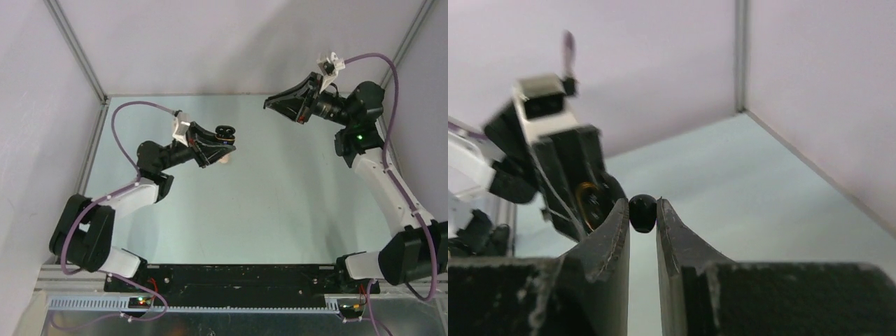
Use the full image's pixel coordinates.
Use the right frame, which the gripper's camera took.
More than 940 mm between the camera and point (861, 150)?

No.

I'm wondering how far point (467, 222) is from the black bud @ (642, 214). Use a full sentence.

Measured in 3D, the distance from the black bud @ (642, 214) to point (467, 222) is 537 mm.

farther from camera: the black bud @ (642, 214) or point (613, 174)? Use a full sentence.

As for the black bud @ (642, 214) and point (613, 174), the farther away is point (613, 174).

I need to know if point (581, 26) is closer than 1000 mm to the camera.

Yes.

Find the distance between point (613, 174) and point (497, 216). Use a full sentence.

Point (613, 174) and point (497, 216) sit about 314 mm from each other.

